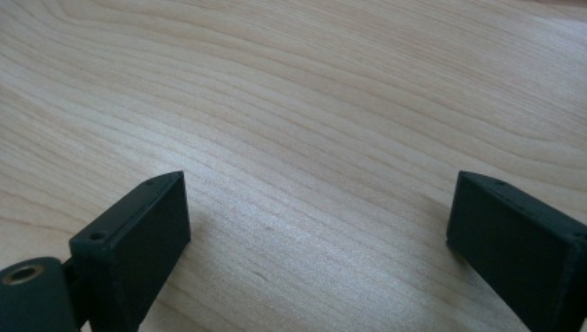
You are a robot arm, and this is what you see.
Q: How much distance separates the camera from point column 251, row 252? Reply in plain English.
A: Point column 251, row 252 lies at roughly 3.8 inches from the camera.
Q: Tell me the distance from the viewpoint to point column 500, row 314. Reply in plain English.
A: Point column 500, row 314 sits 3.5 inches from the camera.
Q: I'd like the distance from the camera to point column 197, row 257. Reply in plain English.
A: The depth of point column 197, row 257 is 3.8 inches.
Q: What is the Euclidean distance between point column 242, row 139 and point column 197, row 257? Reply in plain English.
A: Point column 242, row 139 and point column 197, row 257 are 1.8 inches apart.
Q: how far apart point column 501, row 31 and point column 446, row 137
Reply in plain English.
A: Point column 501, row 31 and point column 446, row 137 are 3.0 inches apart.
Q: Roughly how far is point column 251, row 252 from point column 500, row 314 in the actual scene? Reply in plain English.
A: The distance of point column 251, row 252 from point column 500, row 314 is about 3.1 inches.
Q: camera to point column 65, row 15 distance pls
Reply in plain English.
A: The distance from the camera to point column 65, row 15 is 6.0 inches.
